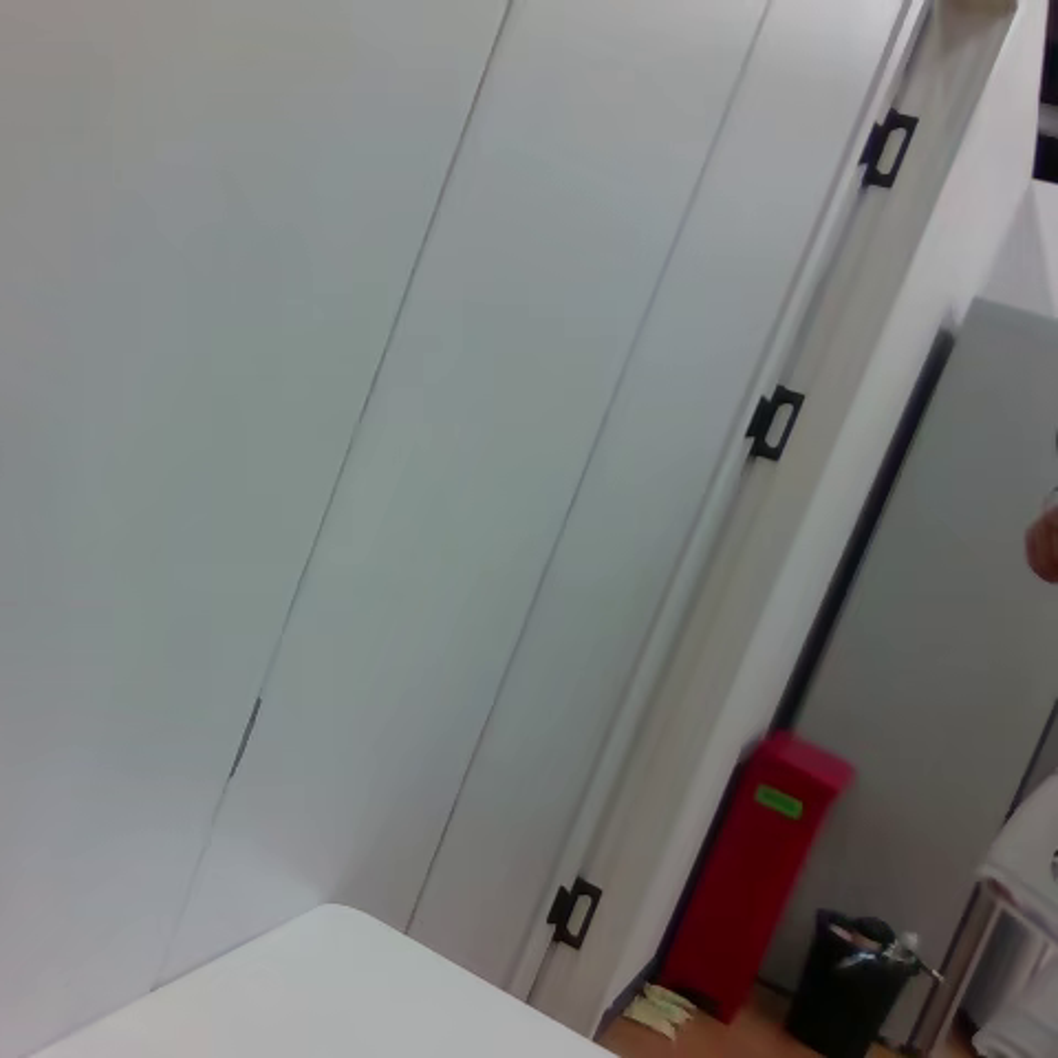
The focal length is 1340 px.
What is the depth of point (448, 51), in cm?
59.8
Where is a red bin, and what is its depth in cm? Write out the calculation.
Pixel: (759, 873)
Edges: (690, 997), (809, 743)
Size in pixels = sqrt((809 - 690)^2 + (997 - 743)^2) = 280 px
True size: about 62.2 cm
Depth = focal length * true size / size in pixels = 1340 * 62.2 / 280 = 297.7 cm
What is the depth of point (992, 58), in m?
2.365
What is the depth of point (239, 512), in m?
0.584
